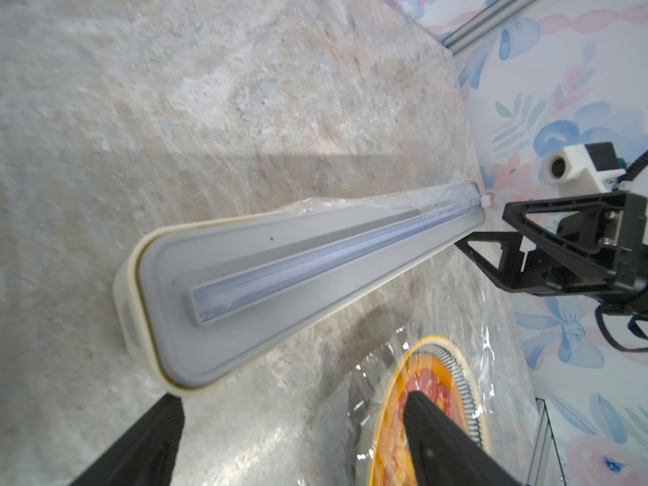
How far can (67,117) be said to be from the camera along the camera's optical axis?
114mm

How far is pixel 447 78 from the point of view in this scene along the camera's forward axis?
53.1 centimetres

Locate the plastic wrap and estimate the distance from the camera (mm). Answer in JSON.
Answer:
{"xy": [371, 379], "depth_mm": 236}

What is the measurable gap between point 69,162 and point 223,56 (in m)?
0.120

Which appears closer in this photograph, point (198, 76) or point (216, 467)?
point (216, 467)

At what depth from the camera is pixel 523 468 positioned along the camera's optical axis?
18.72 inches

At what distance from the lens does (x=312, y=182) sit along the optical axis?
22.5 cm

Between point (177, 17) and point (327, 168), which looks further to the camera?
point (327, 168)

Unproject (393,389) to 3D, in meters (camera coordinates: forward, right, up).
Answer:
(0.213, 0.052, -0.105)

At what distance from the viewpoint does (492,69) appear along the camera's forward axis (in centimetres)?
59.4

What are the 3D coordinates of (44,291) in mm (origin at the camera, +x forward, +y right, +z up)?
(99, -115, -19)

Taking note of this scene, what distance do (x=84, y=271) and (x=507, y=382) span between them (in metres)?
0.593

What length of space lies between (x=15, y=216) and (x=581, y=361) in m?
0.817

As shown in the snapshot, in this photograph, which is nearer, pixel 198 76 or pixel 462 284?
pixel 198 76

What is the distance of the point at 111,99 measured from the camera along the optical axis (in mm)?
128

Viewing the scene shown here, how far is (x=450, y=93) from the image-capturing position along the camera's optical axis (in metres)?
0.526

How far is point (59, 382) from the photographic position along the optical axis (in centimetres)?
9.8

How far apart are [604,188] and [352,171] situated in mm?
242
